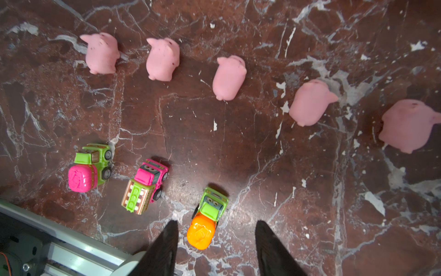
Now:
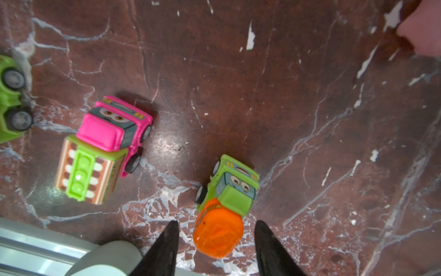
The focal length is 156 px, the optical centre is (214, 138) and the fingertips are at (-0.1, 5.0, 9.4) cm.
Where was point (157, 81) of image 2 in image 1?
[171, 149]
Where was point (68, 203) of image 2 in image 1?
[119, 224]
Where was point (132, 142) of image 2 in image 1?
[157, 181]
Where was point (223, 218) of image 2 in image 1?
[201, 220]
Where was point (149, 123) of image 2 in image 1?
[166, 171]
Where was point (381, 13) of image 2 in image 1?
[278, 107]
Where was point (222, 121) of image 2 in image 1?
[205, 167]
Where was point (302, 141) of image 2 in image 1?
[254, 176]
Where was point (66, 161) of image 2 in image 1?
[128, 190]
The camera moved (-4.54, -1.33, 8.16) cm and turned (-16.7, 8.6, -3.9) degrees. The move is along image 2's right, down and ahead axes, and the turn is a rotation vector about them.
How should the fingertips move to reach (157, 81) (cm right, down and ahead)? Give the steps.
Match in image 1: (171, 149)
Lens distortion: small, but non-square pixels can throw off triangulation
Depth ≈ 9.9 cm
Right of the camera ≈ -3.6 cm
Down from the camera ≈ -3.4 cm
Offset = (right, down, depth) − fingertips = (-3.6, -3.4, 9.9) − (-0.1, 5.0, 9.4) = (-3.5, -8.4, 0.5) cm
Between the fingers? no
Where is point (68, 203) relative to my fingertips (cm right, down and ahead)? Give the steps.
Match in image 1: (119, 224)
Lens distortion: small, but non-square pixels can throw off triangulation
Depth ≈ 12.2 cm
Right of the camera ≈ -11.5 cm
Down from the camera ≈ 4.8 cm
Offset = (right, down, depth) − fingertips = (-11.5, 4.8, 12.2) − (-0.1, 5.0, 9.4) = (-11.4, -0.2, 2.8) cm
Between the fingers? no
